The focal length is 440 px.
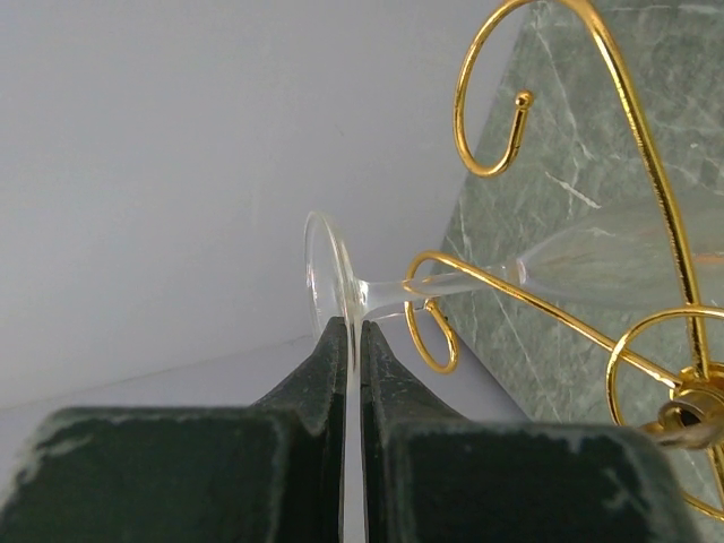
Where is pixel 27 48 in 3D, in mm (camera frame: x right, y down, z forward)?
(-253, -172, 333)

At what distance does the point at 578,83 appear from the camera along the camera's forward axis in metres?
0.46

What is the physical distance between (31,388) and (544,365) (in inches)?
24.16

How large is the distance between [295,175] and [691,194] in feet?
1.27

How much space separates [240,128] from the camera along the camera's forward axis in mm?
444

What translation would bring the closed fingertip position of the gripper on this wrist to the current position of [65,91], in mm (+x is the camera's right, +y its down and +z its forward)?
(-244, -169, 210)

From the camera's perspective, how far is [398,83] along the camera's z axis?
494mm

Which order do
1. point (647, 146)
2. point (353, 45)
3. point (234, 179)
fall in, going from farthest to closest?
point (234, 179), point (353, 45), point (647, 146)

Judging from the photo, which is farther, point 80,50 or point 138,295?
point 138,295

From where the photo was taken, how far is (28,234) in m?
0.41

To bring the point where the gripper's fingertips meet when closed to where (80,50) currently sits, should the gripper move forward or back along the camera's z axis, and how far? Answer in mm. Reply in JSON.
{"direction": "forward", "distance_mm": 198}

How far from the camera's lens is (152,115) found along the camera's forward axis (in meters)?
0.40

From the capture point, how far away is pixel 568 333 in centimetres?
51.7

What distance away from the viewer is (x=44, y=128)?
14.48 inches

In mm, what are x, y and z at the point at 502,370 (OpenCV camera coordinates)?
(200, 135, 620)

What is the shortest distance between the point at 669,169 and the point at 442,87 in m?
0.26

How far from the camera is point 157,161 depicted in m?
0.43

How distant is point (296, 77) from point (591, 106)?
0.30 metres

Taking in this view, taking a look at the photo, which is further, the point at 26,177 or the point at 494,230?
the point at 494,230

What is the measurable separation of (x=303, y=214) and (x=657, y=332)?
15.75 inches

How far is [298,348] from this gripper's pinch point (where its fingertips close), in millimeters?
521

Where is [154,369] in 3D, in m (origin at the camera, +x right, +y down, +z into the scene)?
(-0.268, 0.123, 0.571)

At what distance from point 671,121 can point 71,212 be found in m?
0.56

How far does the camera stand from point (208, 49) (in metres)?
0.39

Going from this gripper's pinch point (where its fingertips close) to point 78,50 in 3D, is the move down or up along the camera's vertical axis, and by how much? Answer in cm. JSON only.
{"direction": "up", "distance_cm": 19.7}

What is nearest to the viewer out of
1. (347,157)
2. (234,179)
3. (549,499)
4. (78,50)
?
(549,499)

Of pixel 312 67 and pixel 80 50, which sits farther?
pixel 312 67
